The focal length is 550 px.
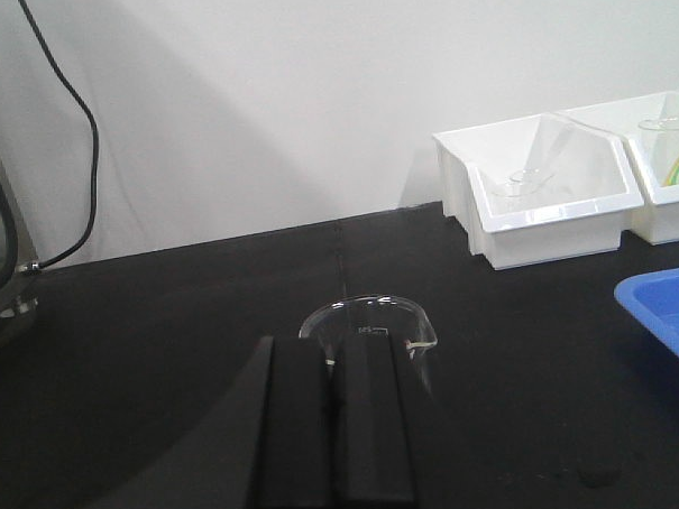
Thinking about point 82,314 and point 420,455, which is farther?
point 82,314

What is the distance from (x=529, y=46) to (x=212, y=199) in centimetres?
49.9

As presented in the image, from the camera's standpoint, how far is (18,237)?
696 mm

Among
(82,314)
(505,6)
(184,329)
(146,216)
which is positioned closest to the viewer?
(184,329)

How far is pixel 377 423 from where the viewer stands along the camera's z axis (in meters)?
0.09

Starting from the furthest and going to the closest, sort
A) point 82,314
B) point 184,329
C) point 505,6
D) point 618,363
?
point 505,6, point 82,314, point 184,329, point 618,363

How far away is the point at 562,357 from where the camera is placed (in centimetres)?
44.0

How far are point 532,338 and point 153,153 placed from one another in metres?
0.58

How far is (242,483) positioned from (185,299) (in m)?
0.62

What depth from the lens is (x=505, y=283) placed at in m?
0.56

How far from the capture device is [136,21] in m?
0.74

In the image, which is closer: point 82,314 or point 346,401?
point 346,401

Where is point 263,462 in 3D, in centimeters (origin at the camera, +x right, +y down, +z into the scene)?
(-1.1, 2.9, 7.9)

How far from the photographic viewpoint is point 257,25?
29.16 inches

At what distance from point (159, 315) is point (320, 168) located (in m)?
0.32

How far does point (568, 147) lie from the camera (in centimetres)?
65.3

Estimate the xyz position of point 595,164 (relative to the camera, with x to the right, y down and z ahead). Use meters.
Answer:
(0.272, -0.096, 0.593)

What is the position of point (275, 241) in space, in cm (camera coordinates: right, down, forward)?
(-9.1, -1.8, 79.6)

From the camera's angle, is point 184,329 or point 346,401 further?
point 184,329

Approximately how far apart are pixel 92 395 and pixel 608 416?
16.60 inches

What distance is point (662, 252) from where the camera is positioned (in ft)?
1.85

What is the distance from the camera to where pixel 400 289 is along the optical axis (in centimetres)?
58.9

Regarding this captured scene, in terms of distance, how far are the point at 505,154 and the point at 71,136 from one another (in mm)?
609
